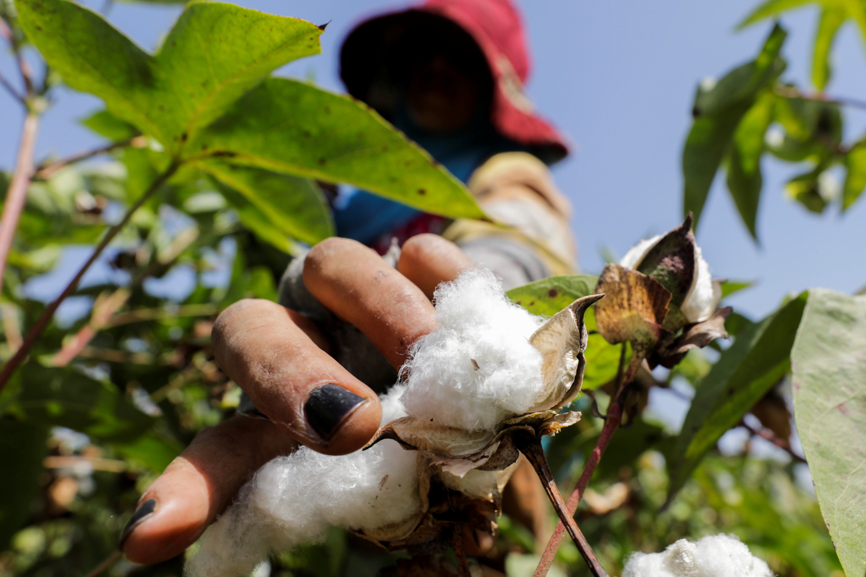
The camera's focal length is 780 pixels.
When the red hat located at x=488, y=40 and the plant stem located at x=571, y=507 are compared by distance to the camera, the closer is the plant stem.
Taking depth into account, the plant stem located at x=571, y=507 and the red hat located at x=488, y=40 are 77.2 centimeters apart.
